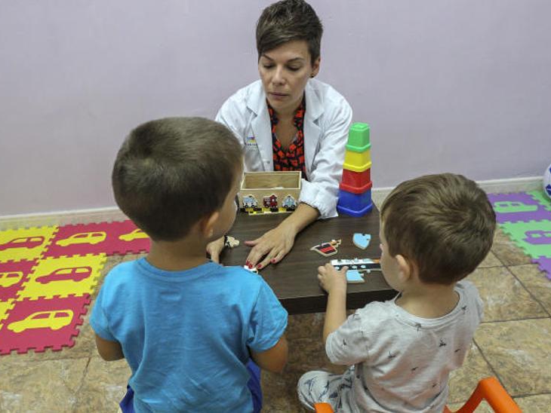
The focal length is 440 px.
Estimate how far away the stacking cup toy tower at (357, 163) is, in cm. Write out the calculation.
Edges: (354, 122), (354, 217)
Physical size ≈ 30.3 cm
Apparent size = 217 − 122 = 95 px
Depth = focal length × physical size / apparent size = 440 × 30.3 / 95 = 140.3 cm
